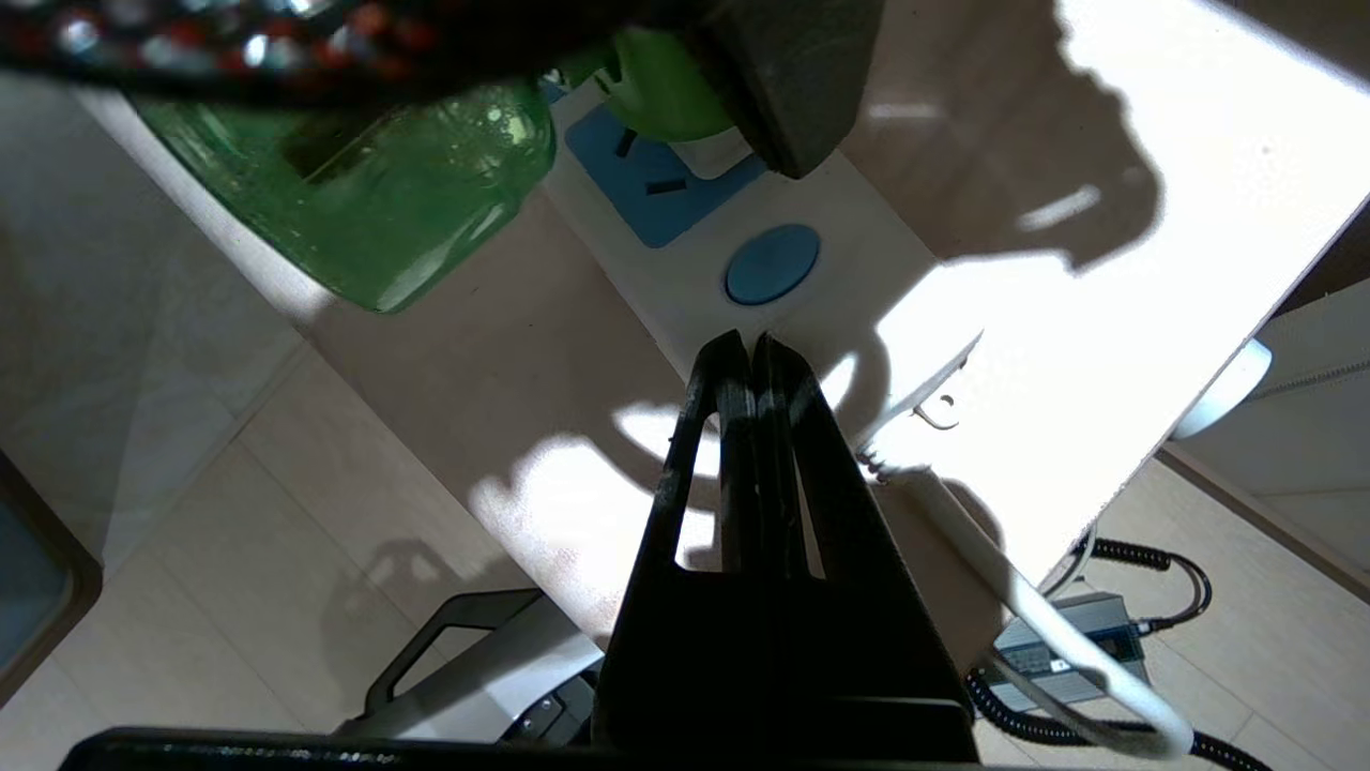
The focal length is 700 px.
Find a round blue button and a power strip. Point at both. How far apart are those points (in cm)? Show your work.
Round blue button: at (771, 263), depth ≈ 13.5 cm
Power strip: at (846, 288), depth ≈ 13.2 cm
Offset in the image plane ≈ 1.5 cm
Depth offset = 13.5 − 13.2 = 0.3 cm
Distance = √(offset in the image plane² + depth offset²) = √(1.5² + 0.3²) = 1.5 cm
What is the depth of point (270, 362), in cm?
108.5
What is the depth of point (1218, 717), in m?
0.732
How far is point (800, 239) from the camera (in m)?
0.135
